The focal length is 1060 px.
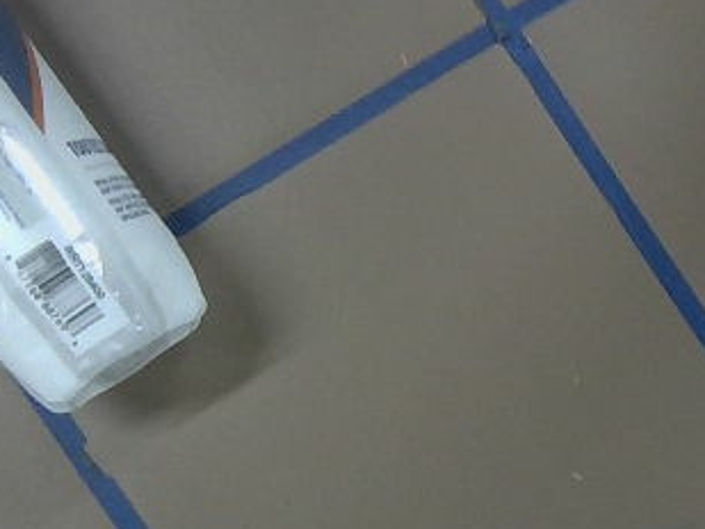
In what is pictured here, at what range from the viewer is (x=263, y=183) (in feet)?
1.44

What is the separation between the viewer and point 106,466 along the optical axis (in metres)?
0.43

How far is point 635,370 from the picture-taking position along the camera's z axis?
0.43m

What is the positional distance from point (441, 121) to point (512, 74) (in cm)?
3.7

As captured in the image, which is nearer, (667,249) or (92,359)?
(92,359)

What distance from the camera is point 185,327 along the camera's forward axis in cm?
38.5

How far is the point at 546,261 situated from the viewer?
1.435 ft

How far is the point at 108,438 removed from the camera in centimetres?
43.1

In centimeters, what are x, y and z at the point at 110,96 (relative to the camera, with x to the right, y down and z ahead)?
(-9.5, -6.7, 44.3)

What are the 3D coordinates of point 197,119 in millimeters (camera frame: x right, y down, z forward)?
(-62, -58, 442)

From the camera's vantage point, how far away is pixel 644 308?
436 mm

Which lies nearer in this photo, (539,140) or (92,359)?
(92,359)

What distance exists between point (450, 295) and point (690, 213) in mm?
109

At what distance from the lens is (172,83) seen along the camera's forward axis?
444 millimetres

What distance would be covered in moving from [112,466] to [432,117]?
18.9 cm

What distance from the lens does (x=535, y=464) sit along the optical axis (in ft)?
1.41

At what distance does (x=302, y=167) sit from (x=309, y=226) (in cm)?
2.5

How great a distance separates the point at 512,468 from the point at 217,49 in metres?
0.21

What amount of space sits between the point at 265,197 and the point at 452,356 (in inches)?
3.94

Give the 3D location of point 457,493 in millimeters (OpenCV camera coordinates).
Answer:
(43, 94, 429)
